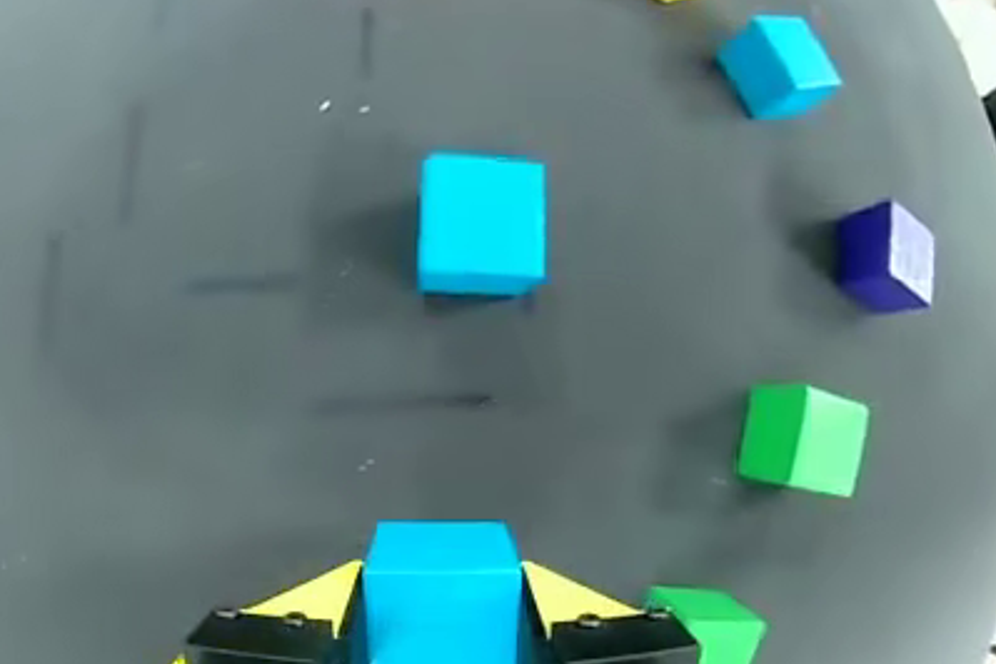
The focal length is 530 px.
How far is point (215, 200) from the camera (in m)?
0.151
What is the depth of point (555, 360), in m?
0.153
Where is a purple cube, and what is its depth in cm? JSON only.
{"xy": [884, 248], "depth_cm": 13.0}
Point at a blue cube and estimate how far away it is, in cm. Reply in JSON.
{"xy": [480, 235], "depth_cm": 12.3}
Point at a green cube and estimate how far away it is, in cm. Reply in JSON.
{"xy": [802, 433], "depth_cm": 12.5}
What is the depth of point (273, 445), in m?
0.150
